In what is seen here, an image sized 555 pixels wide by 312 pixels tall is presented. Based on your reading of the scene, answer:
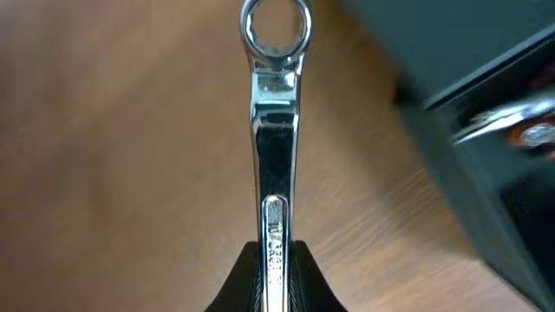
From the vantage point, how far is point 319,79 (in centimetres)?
25.9

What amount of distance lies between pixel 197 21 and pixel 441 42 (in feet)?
0.670

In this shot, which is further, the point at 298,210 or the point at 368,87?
the point at 298,210

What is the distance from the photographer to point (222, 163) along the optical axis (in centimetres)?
28.2

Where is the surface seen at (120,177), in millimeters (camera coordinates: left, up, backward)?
(166, -22, -295)

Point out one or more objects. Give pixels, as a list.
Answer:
- shiny chrome wrench [277, 138]

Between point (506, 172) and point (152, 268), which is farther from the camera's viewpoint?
point (152, 268)

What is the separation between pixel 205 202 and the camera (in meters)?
0.291

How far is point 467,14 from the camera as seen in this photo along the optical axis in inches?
7.07

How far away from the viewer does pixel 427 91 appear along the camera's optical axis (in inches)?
6.98

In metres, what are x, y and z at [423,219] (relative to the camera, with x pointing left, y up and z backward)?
(-0.142, -0.062, -0.273)

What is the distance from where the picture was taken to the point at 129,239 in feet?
1.010

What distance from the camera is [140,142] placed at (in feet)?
0.939

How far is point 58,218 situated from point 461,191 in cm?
40.0

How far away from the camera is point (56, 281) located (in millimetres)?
327

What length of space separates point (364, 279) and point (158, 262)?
223 mm

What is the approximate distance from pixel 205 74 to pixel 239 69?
34 millimetres

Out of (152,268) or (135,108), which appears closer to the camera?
(135,108)
